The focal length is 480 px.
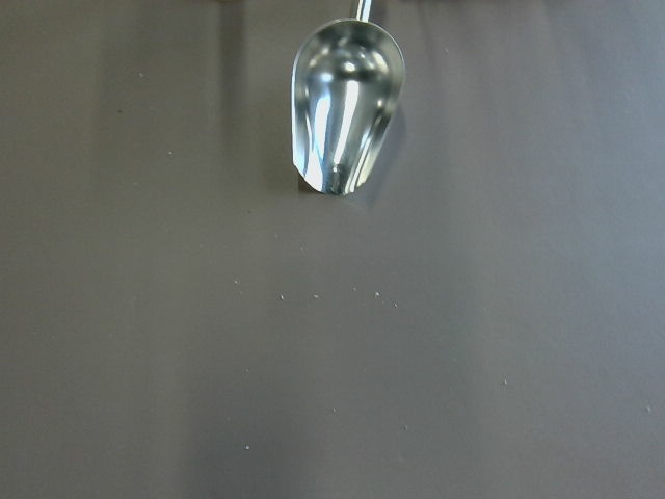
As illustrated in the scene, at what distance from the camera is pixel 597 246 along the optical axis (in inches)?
15.96

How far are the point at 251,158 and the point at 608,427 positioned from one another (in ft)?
1.22

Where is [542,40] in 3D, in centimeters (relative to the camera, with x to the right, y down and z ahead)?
(20.0, -19.9, 46.0)

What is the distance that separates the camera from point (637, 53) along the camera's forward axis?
450 mm

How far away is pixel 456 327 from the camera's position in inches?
15.54

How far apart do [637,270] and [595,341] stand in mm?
71

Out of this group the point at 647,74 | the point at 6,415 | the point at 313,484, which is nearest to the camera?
the point at 313,484

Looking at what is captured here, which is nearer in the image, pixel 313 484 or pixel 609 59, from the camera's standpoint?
pixel 313 484

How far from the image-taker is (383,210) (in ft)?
1.39

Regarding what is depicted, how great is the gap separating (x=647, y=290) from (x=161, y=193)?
1.403 ft

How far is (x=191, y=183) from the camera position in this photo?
1.451ft

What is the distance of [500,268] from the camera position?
15.96 inches

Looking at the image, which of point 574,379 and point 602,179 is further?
point 602,179

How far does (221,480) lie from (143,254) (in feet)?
0.66

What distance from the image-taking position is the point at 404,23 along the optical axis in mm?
473

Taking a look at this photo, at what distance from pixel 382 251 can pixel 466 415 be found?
0.15 meters

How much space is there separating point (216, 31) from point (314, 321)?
0.31m

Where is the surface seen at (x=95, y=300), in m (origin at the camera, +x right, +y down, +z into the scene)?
(-0.208, 0.046, 0.419)

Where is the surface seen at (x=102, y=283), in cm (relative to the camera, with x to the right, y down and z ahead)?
(-20.4, 3.1, 42.2)

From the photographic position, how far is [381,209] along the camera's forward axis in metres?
0.42

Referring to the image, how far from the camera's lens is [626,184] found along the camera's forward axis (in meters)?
0.42

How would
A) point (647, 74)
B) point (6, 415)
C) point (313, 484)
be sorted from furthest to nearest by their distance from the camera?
point (647, 74) > point (6, 415) > point (313, 484)

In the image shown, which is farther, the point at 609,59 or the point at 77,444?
the point at 609,59
